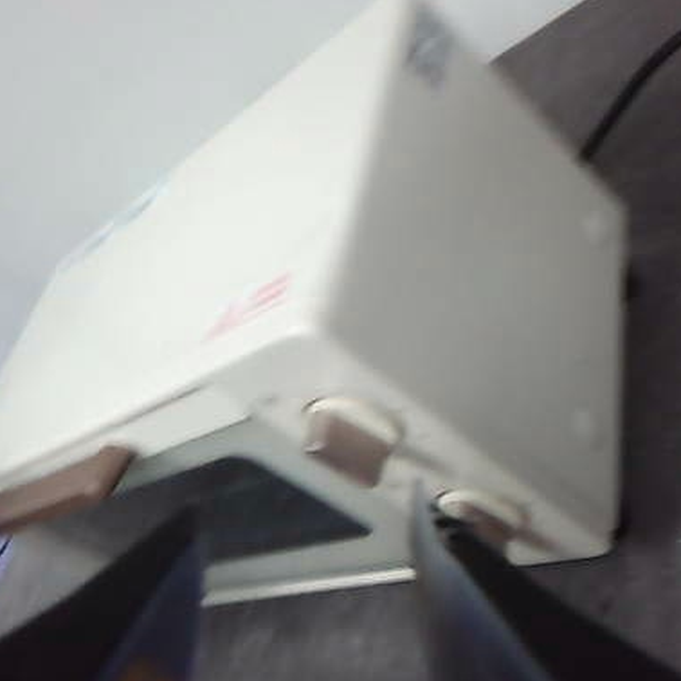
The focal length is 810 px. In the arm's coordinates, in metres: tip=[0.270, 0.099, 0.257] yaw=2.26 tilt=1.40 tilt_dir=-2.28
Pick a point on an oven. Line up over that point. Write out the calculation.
Oven: at (447, 280)
Spot straight below the gripper: below the image
Offset right in the image ≈ -0.001 m
Offset up in the image ≈ 0.187 m
Image right, in the arm's axes = (cos(yaw), sin(yaw)) = (cos(2.26), sin(2.26)) = (-0.636, 0.772)
Image up, in the arm's axes = (-sin(yaw), cos(yaw)) = (-0.772, -0.636)
Move = offset right * image right + offset up * image up = -0.001 * (-0.636, 0.772) + 0.187 * (-0.772, -0.636) = (-0.144, -0.120) m
New position = tip + move = (0.270, 0.099) + (-0.144, -0.120) = (0.126, -0.021) m
Length of the move = sqrt((-0.144)^2 + (-0.120)^2) = 0.187 m
Lined up before the move (within 0.02 m)? 0.187 >= 0.02, so no
